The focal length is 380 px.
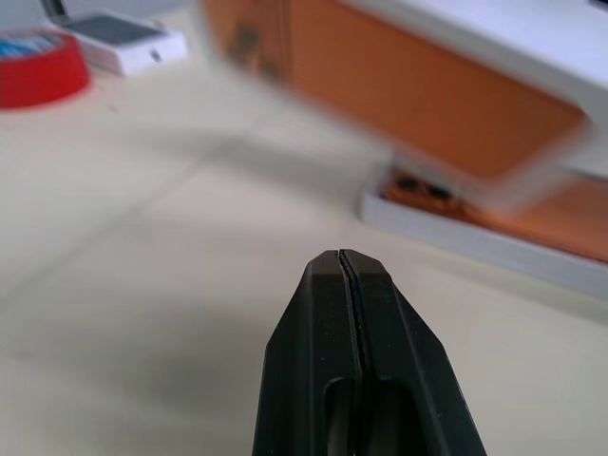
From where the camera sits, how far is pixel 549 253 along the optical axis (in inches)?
7.87

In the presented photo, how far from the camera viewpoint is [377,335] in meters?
0.062

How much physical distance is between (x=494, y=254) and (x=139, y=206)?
0.224 meters

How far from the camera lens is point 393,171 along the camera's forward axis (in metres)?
0.243

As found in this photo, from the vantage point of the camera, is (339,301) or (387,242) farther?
(387,242)

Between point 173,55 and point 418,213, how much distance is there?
1.284 feet

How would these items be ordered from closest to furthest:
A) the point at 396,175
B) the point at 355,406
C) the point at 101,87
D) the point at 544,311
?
1. the point at 355,406
2. the point at 544,311
3. the point at 396,175
4. the point at 101,87

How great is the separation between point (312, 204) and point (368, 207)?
0.038 metres

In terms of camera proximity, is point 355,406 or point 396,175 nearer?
point 355,406

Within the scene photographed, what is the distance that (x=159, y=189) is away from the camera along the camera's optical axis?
0.869 feet

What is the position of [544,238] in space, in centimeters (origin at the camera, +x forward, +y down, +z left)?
(20.3, 0.5, -13.1)

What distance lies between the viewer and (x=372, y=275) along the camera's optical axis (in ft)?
0.251

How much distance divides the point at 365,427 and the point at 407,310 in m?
0.022

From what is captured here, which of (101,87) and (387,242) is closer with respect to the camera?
(387,242)

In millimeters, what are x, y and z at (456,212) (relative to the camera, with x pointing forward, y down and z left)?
(215, -10, -87)

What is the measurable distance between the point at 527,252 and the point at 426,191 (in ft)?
0.211

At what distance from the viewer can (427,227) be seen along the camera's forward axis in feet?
0.736

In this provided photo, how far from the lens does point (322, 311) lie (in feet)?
0.220

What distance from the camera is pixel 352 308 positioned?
69 millimetres

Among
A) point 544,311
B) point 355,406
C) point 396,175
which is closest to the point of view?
point 355,406

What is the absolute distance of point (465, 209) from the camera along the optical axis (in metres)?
0.215

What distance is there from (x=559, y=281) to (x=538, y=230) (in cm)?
2.9

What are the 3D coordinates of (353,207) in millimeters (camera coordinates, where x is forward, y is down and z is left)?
(249, -14, -33)
